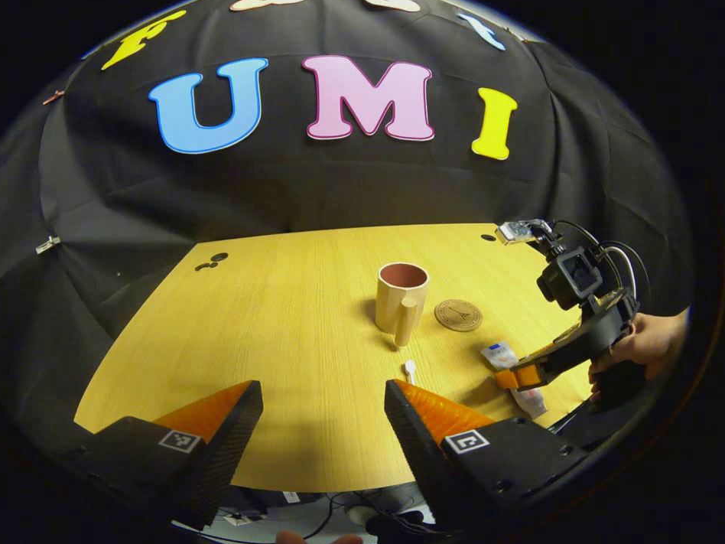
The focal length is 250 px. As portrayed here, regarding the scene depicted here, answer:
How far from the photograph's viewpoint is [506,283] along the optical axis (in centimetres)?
49.7

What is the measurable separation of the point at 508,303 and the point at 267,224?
665 mm

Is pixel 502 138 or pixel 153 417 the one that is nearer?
pixel 153 417

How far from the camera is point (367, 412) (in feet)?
0.84

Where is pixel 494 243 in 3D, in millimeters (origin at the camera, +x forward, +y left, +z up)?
(684, -417, 100)

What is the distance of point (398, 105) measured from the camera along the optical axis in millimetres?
508

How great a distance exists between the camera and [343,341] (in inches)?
14.27

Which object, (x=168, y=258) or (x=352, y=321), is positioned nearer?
(x=352, y=321)

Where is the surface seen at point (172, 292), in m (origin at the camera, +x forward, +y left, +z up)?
(0.438, 0.433, -0.054)

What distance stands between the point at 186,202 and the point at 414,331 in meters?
0.69

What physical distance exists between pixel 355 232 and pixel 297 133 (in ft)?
1.20

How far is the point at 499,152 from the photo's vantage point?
2.091 ft

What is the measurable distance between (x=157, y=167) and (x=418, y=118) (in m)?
0.74

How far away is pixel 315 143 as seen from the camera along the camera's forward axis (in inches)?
21.28

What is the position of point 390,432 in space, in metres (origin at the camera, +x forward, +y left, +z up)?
(0.229, -0.042, -0.212)

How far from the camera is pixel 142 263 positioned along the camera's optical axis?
52.3 centimetres

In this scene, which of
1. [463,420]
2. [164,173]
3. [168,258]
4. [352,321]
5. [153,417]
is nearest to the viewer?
[463,420]

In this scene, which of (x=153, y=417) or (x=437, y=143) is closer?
(x=153, y=417)

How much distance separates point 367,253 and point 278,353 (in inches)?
14.36

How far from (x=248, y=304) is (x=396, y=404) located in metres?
0.39

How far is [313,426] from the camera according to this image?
0.761 ft

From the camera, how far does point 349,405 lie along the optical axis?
0.862ft

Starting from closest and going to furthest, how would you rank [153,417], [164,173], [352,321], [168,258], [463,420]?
1. [463,420]
2. [153,417]
3. [352,321]
4. [164,173]
5. [168,258]
